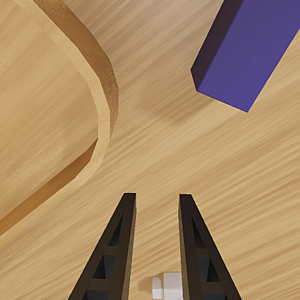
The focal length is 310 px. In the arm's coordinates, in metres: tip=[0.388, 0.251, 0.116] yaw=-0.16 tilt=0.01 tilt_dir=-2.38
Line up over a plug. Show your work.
Plug: pixel (168, 286)
Spot straight below the gripper: (160, 99)
Offset right in the image ≈ 0.009 m
Offset up in the image ≈ -0.150 m
Image right, in the arm's axes = (cos(yaw), sin(yaw)) = (cos(-0.16), sin(-0.16)) = (0.987, -0.159)
Image up, in the arm's axes = (-sin(yaw), cos(yaw)) = (0.159, 0.987)
Move = offset right × image right + offset up × image up = 0.009 × (0.987, -0.159) + (-0.150) × (0.159, 0.987) = (-0.015, -0.149) m
Goal = tip + move = (0.388, 0.251) + (-0.015, -0.149) = (0.373, 0.102) m
Length of the move = √((-0.015)² + (-0.149)²) = 0.150 m
Lined up to begin with (within 0.02 m)? 0.150 ≥ 0.02, so no
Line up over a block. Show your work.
Block: pixel (248, 44)
Spot straight below the gripper: (160, 99)
Offset right in the image ≈ 0.037 m
Offset up in the image ≈ 0.039 m
Image right, in the arm's axes = (cos(yaw), sin(yaw)) = (cos(-0.16), sin(-0.16)) = (0.987, -0.159)
Image up, in the arm's axes = (-sin(yaw), cos(yaw)) = (0.159, 0.987)
Move = offset right × image right + offset up × image up = 0.037 × (0.987, -0.159) + 0.039 × (0.159, 0.987) = (0.043, 0.033) m
Goal = tip + move = (0.388, 0.251) + (0.043, 0.033) = (0.431, 0.284) m
Length of the move = √(0.043² + 0.033²) = 0.054 m
Lined up to begin with (within 0.02 m)? 0.054 ≥ 0.02, so no
